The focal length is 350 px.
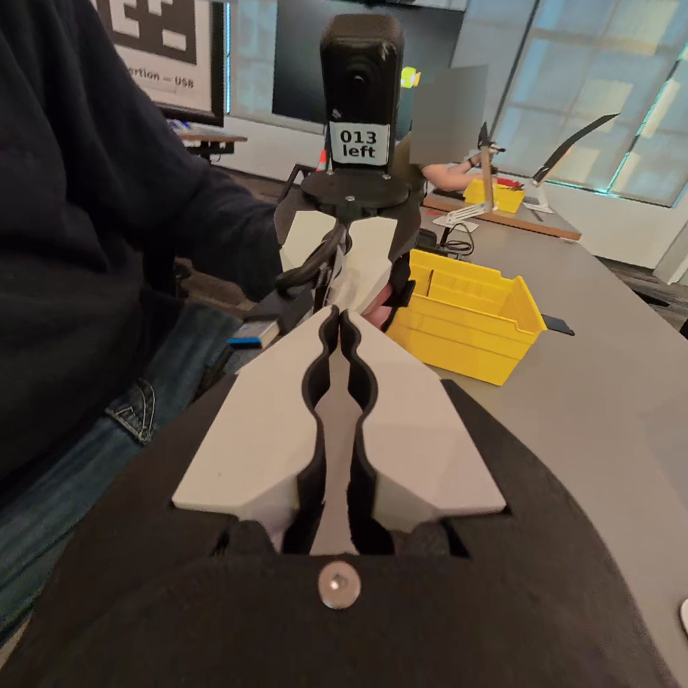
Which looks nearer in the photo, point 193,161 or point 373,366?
point 373,366

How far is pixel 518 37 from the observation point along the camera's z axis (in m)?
3.927

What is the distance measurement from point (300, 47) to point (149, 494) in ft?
13.799

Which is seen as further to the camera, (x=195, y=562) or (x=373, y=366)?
(x=373, y=366)

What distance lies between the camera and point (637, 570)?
11.47 inches

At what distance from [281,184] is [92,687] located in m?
5.235

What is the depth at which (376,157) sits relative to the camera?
0.797 feet

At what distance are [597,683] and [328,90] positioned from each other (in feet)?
0.842

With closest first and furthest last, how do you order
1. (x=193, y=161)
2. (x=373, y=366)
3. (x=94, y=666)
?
(x=94, y=666) → (x=373, y=366) → (x=193, y=161)

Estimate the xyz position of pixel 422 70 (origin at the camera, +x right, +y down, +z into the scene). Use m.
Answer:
(0.686, -2.408, 3.098)

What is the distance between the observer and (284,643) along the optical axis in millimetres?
44

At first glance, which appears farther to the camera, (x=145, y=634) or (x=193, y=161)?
(x=193, y=161)

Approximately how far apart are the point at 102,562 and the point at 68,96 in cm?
35.9

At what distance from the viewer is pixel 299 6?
3097 mm

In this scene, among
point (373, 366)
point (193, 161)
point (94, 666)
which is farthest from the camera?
point (193, 161)

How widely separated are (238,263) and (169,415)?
179mm

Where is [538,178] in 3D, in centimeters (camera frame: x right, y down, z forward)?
(112.3, -95.8, 205.4)

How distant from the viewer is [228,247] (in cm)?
38.7

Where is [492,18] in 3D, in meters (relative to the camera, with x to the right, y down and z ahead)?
(1.626, -3.591, 3.908)

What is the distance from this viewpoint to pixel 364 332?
0.375 feet

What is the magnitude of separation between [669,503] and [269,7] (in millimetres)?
5893

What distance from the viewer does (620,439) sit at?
436mm

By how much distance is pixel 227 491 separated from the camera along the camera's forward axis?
6.5 centimetres
